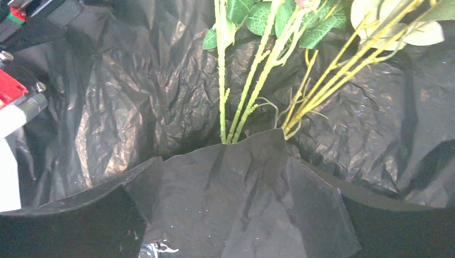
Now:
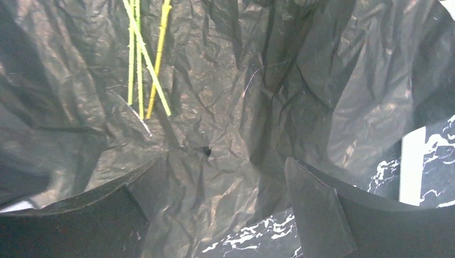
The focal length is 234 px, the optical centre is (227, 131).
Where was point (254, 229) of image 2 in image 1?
out of view
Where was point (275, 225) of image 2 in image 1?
out of view
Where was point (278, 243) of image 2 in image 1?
out of view
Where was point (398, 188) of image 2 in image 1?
out of view
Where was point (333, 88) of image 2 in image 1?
out of view
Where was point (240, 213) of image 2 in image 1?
out of view
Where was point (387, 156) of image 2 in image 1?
out of view
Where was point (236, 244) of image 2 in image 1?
out of view
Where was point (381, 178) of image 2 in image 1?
out of view
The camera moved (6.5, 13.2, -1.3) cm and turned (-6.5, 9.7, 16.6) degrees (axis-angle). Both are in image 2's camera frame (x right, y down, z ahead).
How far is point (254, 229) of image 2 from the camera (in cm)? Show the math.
Same point in image 1: out of view, so can't triangulate
Depth by eye ≈ 38.9 cm
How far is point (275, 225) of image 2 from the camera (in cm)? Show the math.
Same point in image 1: out of view, so can't triangulate
Depth by eye ≈ 38.7 cm
